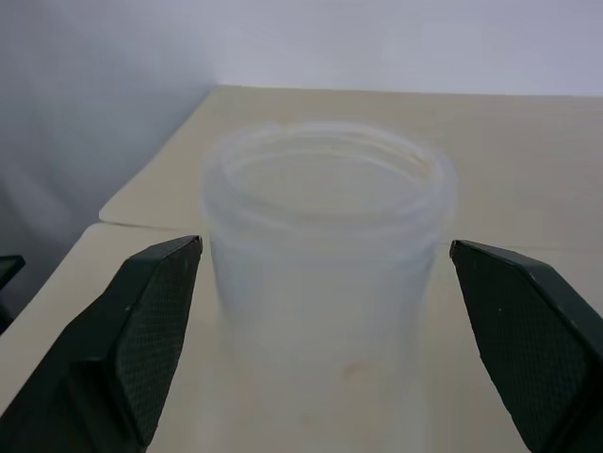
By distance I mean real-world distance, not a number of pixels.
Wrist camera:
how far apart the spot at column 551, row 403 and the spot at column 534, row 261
1.1 in
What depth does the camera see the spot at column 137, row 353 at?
Close to 2.5 in.
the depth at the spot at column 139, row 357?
It's about 2.5 in away.
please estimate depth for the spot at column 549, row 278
I'd say 2.7 in.
